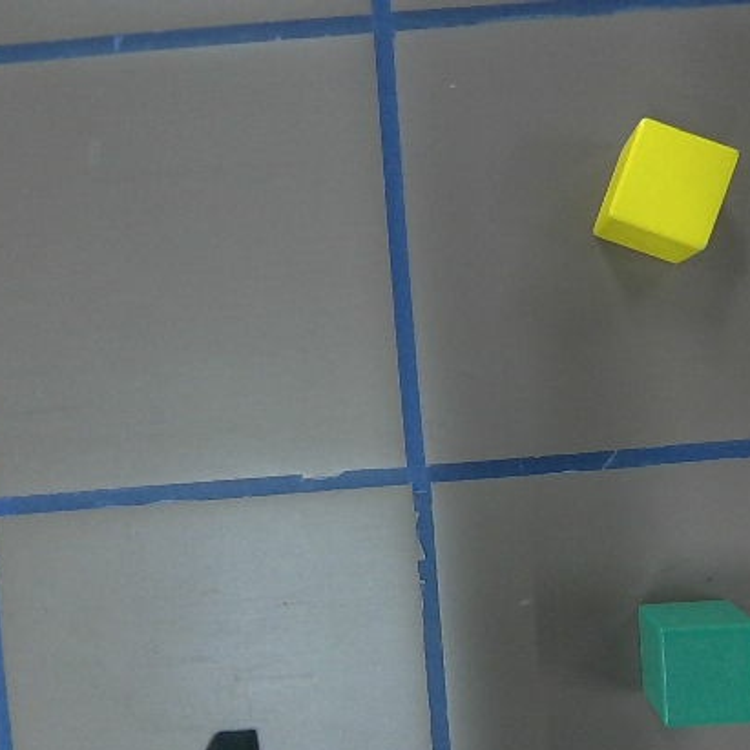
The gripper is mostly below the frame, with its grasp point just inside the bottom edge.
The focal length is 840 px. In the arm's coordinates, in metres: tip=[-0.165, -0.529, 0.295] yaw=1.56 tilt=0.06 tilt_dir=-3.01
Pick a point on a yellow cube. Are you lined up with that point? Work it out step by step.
Yellow cube: at (670, 181)
Going straight down, the gripper lands at: (475, 521)
Offset right in the image ≈ 0.091 m
Offset up in the image ≈ 0.167 m
Image right, in the arm's axes = (cos(yaw), sin(yaw)) = (cos(1.56), sin(1.56)) = (0.011, 1.000)
Image up, in the arm's axes = (-sin(yaw), cos(yaw)) = (-1.000, 0.011)
Move = offset right × image right + offset up × image up = 0.091 × (0.011, 1.000) + 0.167 × (-1.000, 0.011) = (-0.166, 0.093) m
Target = tip + move = (-0.165, -0.529) + (-0.166, 0.093) = (-0.331, -0.436) m
Distance to move = √((-0.166)² + 0.093²) = 0.190 m
Lined up (within 0.02 m)? 0.190 ≥ 0.02, so no
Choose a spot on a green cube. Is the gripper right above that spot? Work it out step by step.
Green cube: at (699, 646)
Going straight down, the gripper lands at: (475, 521)
Offset right in the image ≈ 0.108 m
Offset up in the image ≈ -0.055 m
Image right, in the arm's axes = (cos(yaw), sin(yaw)) = (cos(1.56), sin(1.56)) = (0.011, 1.000)
Image up, in the arm's axes = (-sin(yaw), cos(yaw)) = (-1.000, 0.011)
Move = offset right × image right + offset up × image up = 0.108 × (0.011, 1.000) + (-0.055) × (-1.000, 0.011) = (0.056, 0.107) m
Target = tip + move = (-0.165, -0.529) + (0.056, 0.107) = (-0.109, -0.422) m
Distance to move = √(0.056² + 0.107²) = 0.121 m
Lined up (within 0.02 m)? 0.121 ≥ 0.02, so no
